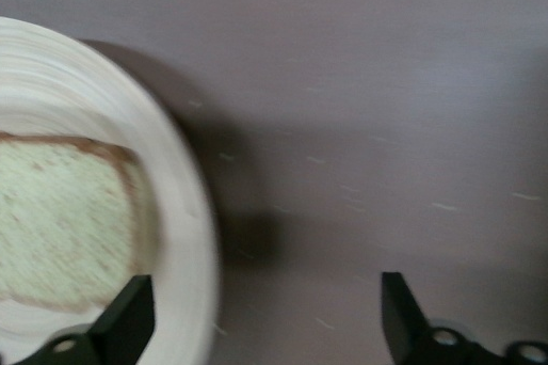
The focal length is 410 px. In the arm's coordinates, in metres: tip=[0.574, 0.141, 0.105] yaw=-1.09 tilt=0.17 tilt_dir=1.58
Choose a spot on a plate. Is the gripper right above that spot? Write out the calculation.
Plate: at (22, 78)
Going straight down, the gripper lands at: (300, 221)
Error right in the image ≈ -0.168 m
Error up in the image ≈ 0.092 m
Image right, in the arm's axes = (cos(yaw), sin(yaw)) = (cos(-1.09), sin(-1.09)) = (0.462, -0.887)
Image up, in the arm's axes = (-sin(yaw), cos(yaw)) = (0.887, 0.462)
Move = error right × image right + error up × image up = -0.168 × (0.462, -0.887) + 0.092 × (0.887, 0.462) = (0.004, 0.192) m
Target = tip + move = (0.574, 0.141) + (0.004, 0.192) = (0.578, 0.333) m
Length of the move = √(0.004² + 0.192²) = 0.192 m
Lined up (within 0.02 m)? 0.192 ≥ 0.02, so no
